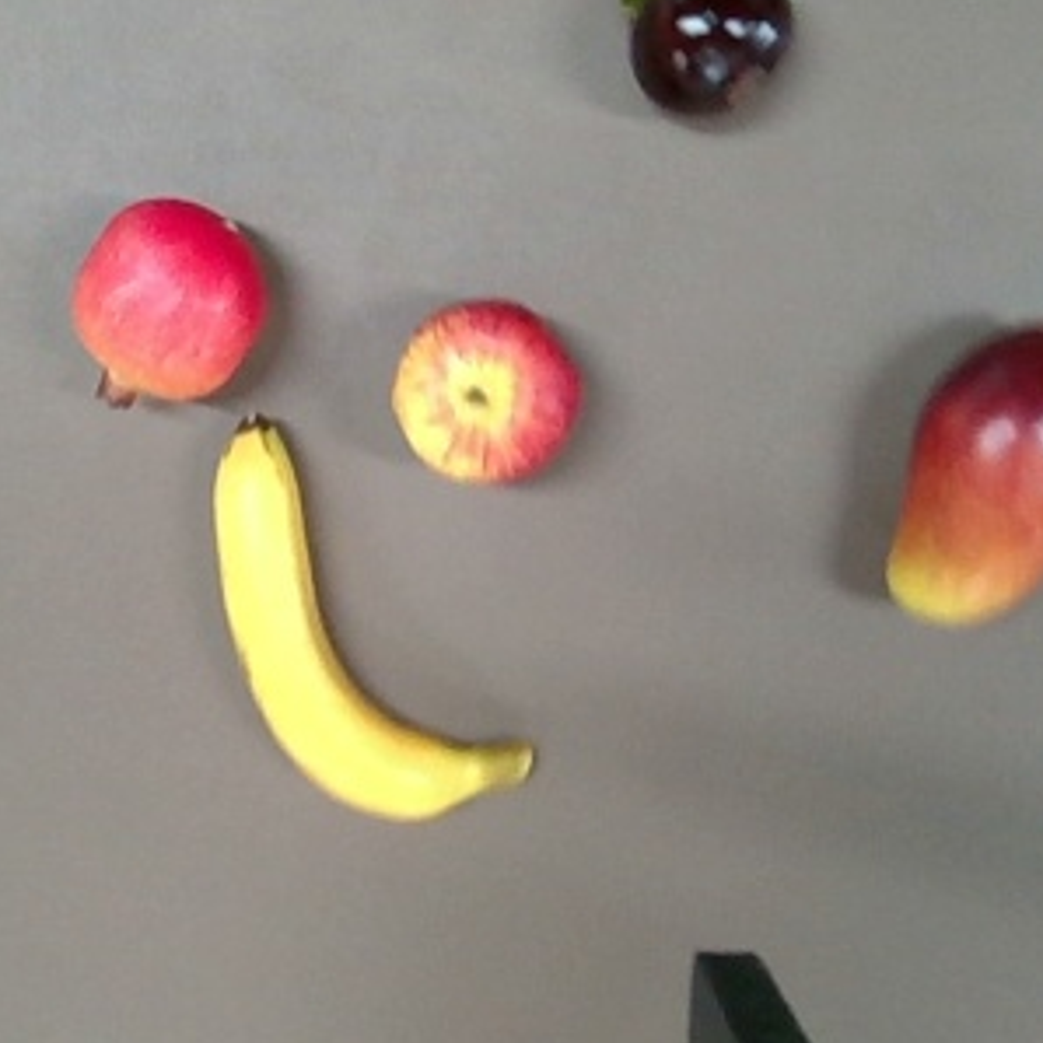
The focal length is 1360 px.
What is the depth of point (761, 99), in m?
0.548
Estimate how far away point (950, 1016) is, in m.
0.588
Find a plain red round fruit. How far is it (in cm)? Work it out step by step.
Location: (169, 306)
Opposite edges: (114, 392), (223, 217)
Span in the image = √((223 - 114)² + (392 - 217)²) = 206 px
Actual span ≈ 8.2 cm
Distance from the camera = focal length × actual span / span in the image = 1360 × 8.2 / 206 = 54.1 cm
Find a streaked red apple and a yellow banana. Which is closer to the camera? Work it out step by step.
Streaked red apple: at (488, 393), depth ≈ 51.5 cm
Yellow banana: at (313, 656), depth ≈ 57.2 cm
Comparison: 51.5 < 57.2
Closer to the camera: streaked red apple
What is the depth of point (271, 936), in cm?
62.4
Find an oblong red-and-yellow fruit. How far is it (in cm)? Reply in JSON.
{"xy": [1002, 474], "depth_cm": 50.3}
